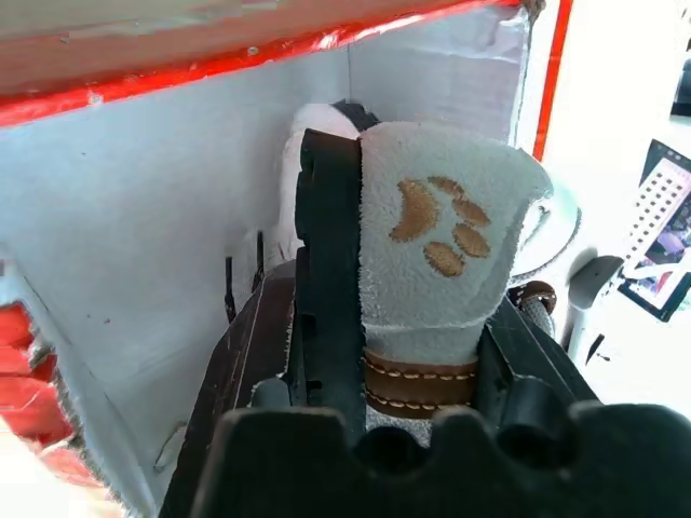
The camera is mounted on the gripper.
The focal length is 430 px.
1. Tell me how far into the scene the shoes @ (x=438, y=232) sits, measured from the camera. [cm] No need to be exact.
Roughly 7 centimetres
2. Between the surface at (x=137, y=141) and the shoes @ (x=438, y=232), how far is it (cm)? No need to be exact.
Roughly 11 centimetres
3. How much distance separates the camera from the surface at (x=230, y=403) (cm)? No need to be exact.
Roughly 6 centimetres
